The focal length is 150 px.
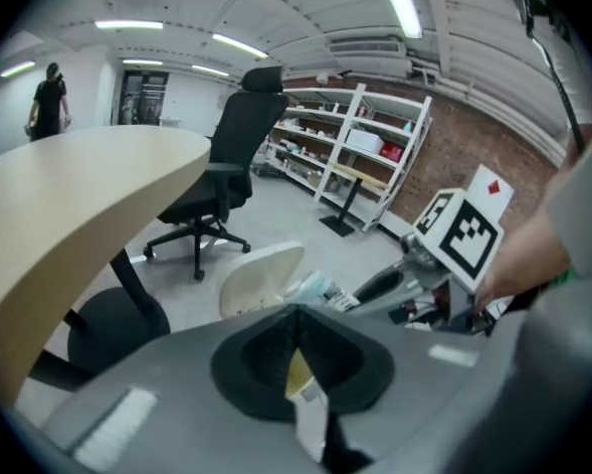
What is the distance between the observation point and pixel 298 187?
105.73 inches

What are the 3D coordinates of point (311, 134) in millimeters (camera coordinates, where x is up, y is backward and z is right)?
(1708, -2213, 259)

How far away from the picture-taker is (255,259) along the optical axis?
0.219 m

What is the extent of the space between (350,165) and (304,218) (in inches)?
60.06

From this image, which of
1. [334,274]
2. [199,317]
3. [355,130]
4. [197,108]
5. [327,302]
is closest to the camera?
[327,302]

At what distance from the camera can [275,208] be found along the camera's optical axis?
5.648 ft

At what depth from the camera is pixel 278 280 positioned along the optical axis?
0.347 meters

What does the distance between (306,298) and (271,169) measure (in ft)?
9.725

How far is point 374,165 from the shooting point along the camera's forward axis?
2.188 meters

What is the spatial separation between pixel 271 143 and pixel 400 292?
3769mm

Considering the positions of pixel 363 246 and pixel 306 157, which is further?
pixel 306 157

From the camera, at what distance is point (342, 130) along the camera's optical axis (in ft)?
6.064

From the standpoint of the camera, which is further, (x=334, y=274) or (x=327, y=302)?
(x=334, y=274)

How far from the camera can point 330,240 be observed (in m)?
1.541

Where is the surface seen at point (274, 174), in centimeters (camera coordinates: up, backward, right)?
(122.0, -279.4, -41.0)

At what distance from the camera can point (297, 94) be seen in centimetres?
237.8

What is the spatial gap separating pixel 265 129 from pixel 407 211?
2.342 meters

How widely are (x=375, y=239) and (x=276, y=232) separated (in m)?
1.404

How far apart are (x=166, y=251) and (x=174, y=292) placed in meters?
0.322

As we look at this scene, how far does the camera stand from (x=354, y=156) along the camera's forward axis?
234.9cm

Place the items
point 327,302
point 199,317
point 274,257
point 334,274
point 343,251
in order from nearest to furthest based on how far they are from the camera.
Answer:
1. point 327,302
2. point 274,257
3. point 199,317
4. point 334,274
5. point 343,251

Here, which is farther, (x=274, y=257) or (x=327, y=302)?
(x=274, y=257)

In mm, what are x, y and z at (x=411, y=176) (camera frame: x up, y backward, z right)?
(890, -1862, 1742)
